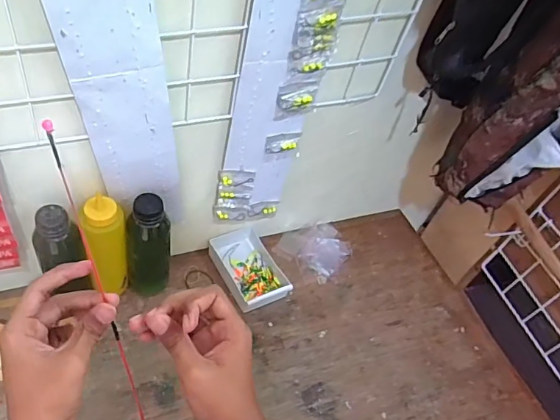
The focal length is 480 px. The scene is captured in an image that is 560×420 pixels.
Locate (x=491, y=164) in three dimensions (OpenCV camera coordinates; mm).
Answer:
(262, -54, 666)

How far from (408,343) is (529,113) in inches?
14.72

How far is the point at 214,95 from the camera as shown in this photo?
59.2cm

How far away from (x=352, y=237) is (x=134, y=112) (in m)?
0.498

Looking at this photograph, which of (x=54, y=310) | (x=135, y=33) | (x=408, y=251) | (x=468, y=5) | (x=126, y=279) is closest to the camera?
(x=54, y=310)

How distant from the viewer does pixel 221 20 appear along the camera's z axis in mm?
521

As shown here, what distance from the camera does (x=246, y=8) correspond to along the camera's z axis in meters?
0.520

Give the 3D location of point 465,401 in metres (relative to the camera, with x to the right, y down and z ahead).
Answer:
(0.270, 0.285, 0.737)

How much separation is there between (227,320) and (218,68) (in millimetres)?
318

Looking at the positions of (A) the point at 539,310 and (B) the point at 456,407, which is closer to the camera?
(B) the point at 456,407

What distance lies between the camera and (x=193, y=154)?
65.8cm

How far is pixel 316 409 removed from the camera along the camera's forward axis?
678 mm

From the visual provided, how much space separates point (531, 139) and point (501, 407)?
1.289 ft

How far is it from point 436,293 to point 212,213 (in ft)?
1.343

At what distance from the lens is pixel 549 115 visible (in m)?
0.600

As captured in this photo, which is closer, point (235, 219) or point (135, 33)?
point (135, 33)

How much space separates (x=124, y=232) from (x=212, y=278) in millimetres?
189

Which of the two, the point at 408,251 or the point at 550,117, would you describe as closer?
the point at 550,117

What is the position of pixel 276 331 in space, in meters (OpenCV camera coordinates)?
(-0.008, 0.192, 0.749)

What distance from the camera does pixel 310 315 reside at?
0.778 m

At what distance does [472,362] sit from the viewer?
0.783 metres

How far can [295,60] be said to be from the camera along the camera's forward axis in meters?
0.563

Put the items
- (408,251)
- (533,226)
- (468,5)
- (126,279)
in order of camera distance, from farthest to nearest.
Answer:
(408,251) > (533,226) > (126,279) > (468,5)
